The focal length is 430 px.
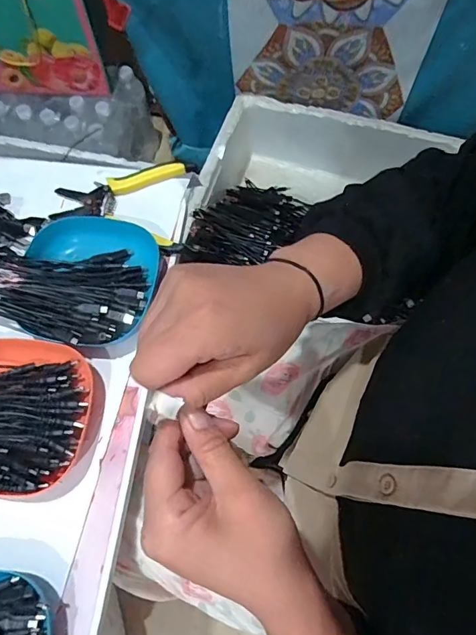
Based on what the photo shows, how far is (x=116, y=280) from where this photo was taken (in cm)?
44.1

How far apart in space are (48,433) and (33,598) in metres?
0.126

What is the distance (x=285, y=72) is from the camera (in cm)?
79.2

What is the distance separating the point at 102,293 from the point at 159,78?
0.556 metres

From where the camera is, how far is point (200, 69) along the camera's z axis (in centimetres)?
78.1

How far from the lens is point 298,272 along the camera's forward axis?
0.276 m

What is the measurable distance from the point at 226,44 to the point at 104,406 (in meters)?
0.623

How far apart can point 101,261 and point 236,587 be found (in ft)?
1.133

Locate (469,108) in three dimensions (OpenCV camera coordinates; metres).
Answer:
(0.417, -0.372, 0.819)

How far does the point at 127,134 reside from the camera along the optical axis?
3.470 ft

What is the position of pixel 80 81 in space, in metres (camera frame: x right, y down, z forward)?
(-0.328, -0.480, 0.924)

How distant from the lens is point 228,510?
212 millimetres

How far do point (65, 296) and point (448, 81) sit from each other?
0.746m

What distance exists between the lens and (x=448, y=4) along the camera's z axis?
2.149 ft

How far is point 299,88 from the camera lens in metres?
0.824

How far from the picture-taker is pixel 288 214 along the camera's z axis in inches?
31.18

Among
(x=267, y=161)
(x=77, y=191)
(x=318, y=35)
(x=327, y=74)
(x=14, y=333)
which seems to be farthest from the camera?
(x=267, y=161)

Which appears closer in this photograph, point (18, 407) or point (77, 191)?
point (18, 407)

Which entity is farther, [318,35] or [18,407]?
[318,35]

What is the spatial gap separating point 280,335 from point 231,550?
0.114 m

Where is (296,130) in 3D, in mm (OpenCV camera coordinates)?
(111, -358, 872)

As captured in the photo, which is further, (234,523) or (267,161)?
(267,161)

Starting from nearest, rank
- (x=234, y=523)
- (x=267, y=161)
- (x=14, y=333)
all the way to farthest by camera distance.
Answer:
(x=234, y=523)
(x=14, y=333)
(x=267, y=161)
